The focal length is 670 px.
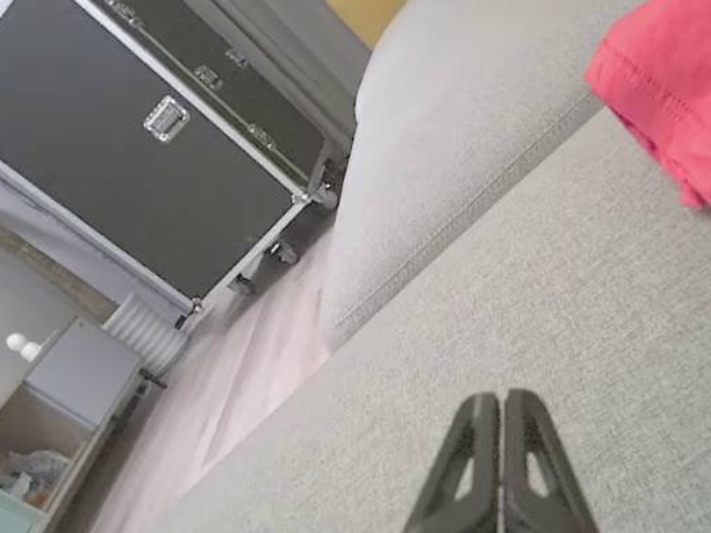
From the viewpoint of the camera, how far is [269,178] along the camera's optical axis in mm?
2769

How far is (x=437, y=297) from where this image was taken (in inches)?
14.92

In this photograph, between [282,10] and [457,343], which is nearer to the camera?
[457,343]

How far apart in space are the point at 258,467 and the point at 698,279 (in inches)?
11.36

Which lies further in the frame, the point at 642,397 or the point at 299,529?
the point at 299,529

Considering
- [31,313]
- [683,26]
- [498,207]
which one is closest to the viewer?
[683,26]

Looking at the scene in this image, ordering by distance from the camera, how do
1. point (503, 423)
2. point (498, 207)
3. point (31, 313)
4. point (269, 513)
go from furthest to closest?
point (31, 313)
point (498, 207)
point (269, 513)
point (503, 423)

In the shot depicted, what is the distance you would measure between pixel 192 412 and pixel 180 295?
634 millimetres

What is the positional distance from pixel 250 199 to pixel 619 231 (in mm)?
2599

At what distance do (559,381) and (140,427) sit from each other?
307.2 cm

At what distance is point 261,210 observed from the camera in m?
2.82

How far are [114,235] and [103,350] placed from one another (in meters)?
0.56

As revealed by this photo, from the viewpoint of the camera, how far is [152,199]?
2835 mm

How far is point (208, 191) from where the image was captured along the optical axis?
2.81m

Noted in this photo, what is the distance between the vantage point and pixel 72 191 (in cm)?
284.5

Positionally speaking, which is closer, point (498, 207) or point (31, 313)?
point (498, 207)

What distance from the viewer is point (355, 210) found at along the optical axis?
829 millimetres

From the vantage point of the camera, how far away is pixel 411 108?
94.0 cm

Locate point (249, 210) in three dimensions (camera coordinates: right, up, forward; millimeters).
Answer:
(-401, 212, 2827)

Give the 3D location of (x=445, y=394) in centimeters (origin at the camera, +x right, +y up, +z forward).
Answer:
(3.8, -5.5, 28.5)

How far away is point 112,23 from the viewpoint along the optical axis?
2.58 m

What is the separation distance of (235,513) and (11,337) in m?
3.11

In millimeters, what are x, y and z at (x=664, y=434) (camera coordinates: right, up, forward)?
(88, -48, 177)
